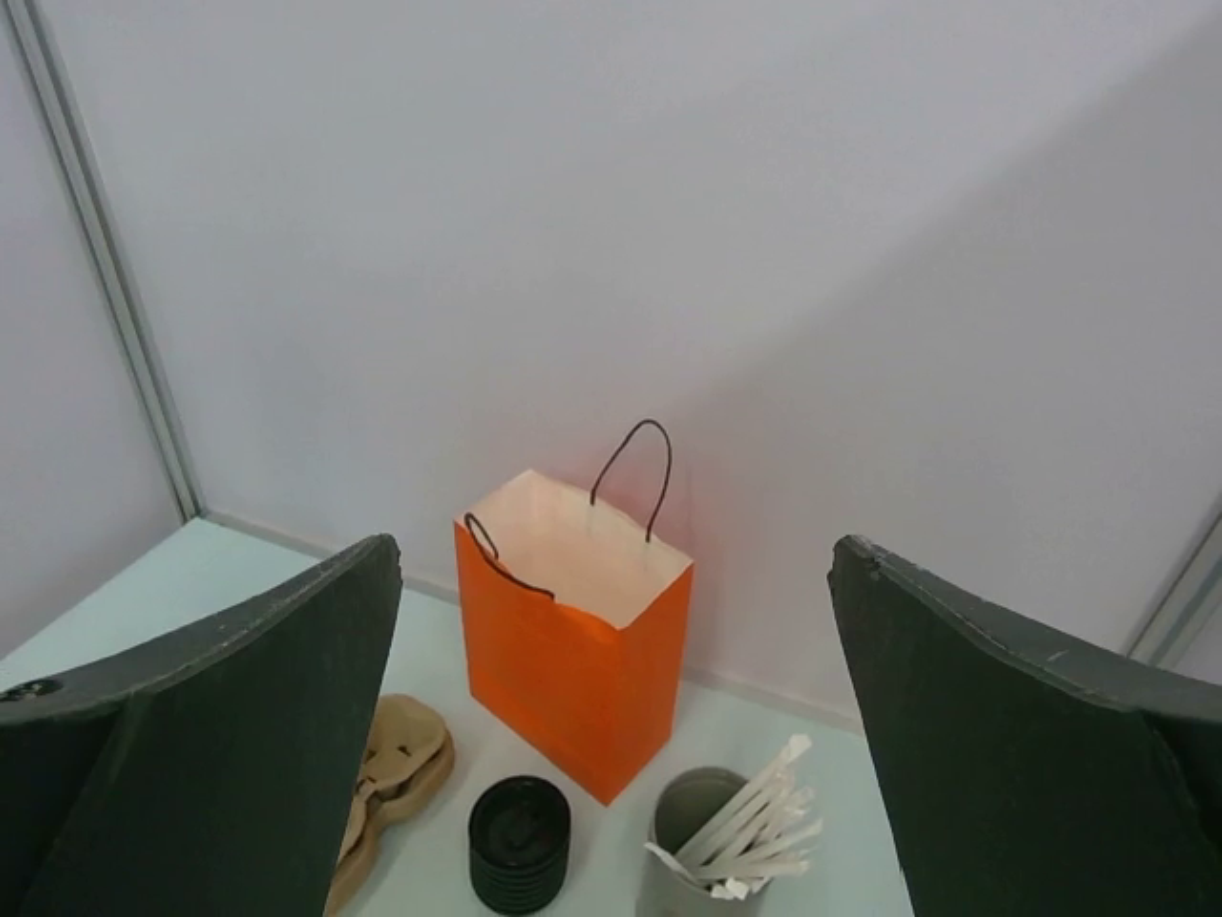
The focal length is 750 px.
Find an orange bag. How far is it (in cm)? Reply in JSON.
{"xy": [558, 667], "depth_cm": 68.3}
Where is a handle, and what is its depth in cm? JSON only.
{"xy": [646, 421], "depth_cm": 75.6}
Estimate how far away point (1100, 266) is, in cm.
55.3
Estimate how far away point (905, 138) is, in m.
0.551
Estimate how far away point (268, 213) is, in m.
0.786
